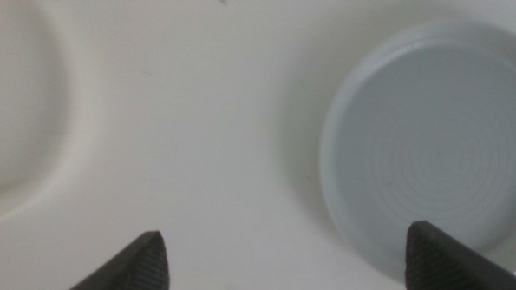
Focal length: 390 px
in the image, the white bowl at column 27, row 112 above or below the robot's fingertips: Above.
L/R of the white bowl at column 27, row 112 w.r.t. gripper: Left.
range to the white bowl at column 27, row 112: 27.0 cm.
